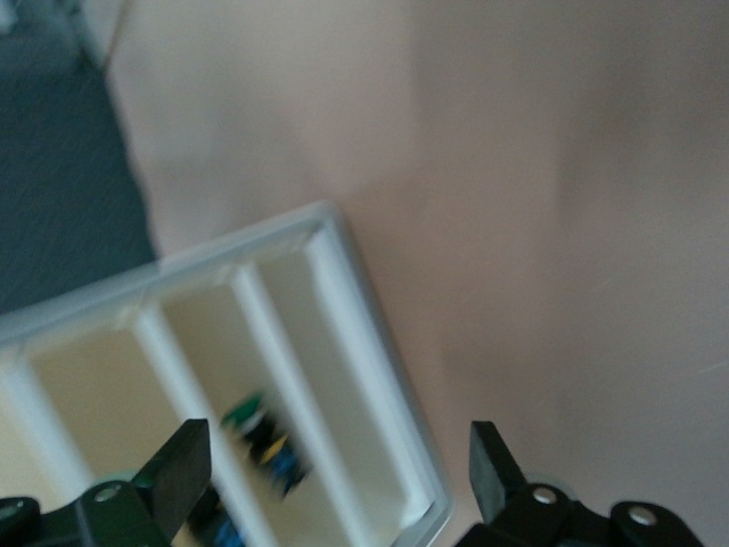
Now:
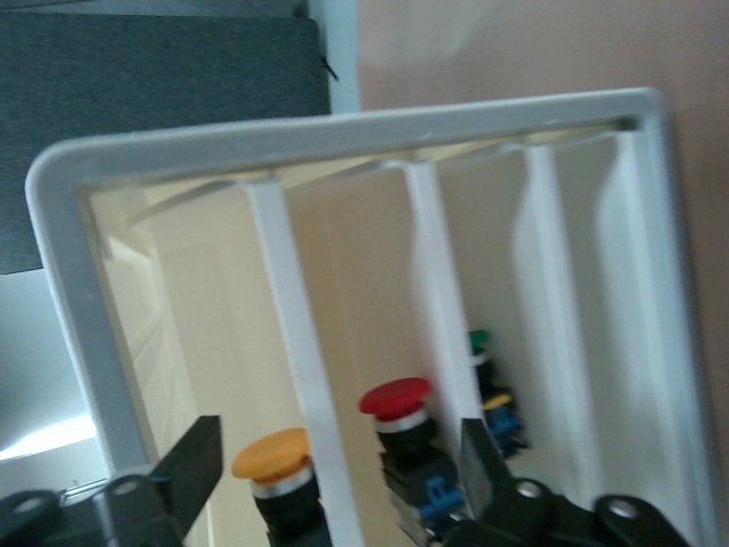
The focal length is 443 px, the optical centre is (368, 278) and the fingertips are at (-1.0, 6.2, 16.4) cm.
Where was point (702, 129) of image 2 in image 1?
[369, 224]
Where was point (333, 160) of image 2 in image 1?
[74, 324]
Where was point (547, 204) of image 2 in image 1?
[262, 304]
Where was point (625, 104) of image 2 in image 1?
[306, 217]
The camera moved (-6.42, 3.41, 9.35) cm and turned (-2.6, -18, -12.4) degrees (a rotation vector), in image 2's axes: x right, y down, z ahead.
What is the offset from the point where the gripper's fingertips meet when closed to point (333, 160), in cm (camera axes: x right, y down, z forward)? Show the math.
In image 1: (74, 324)
Lens distortion: small
With the camera's turn undone = (74, 324) rotated by (2.6, 18, 12.4) degrees = (243, 257)
Parallax in y = 257 - 160 = 97 px
Pixels from centre = 257 - 278 = -21 px
Depth = (focal length · move down - pixels from centre · move ahead) / parallax = (443 · 3.41 - (-21) · 9.35) / 97 = (1510.63 - (-196.35)) / 97 = 1706.98 / 97 = 17.6 cm
Right of the camera = (x - centre x) · depth / focal length = (333 - 368) · 17.6 / 443 = -1.4 cm
Down from the camera = (y - centre y) · depth / focal length = (160 - 278) · 17.6 / 443 = -4.7 cm
Offset = (right, down, depth) - fingertips = (-1.4, -4.7, 17.6) - (-1.0, 6.2, 16.4) = (-0.4, -10.9, 1.2) cm
Would closing now pinch that exact spot? no
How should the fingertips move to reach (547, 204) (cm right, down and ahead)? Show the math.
In image 1: (262, 304)
Lens distortion: small
With the camera's turn undone = (262, 304) rotated by (2.6, 18, 12.4) degrees = (401, 276)
Parallax in x = 401 - 547 = -146 px
Pixels from centre = 401 - 368 = 33 px
Depth = (focal length · move right - pixels from centre · move ahead) / parallax = (443 · (-6.42) - 33 · 9.35) / (-146) = (-2844.06 - 308.55) / (-146) = -3152.61 / (-146) = 21.6 cm
Right of the camera = (x - centre x) · depth / focal length = (547 - 368) · 21.6 / 443 = 8.7 cm
Down from the camera = (y - centre y) · depth / focal length = (204 - 278) · 21.6 / 443 = -3.6 cm
Offset = (right, down, depth) - fingertips = (8.7, -3.6, 21.6) - (-1.0, 6.2, 16.4) = (9.7, -9.8, 5.2) cm
Would closing now pinch that exact spot? no
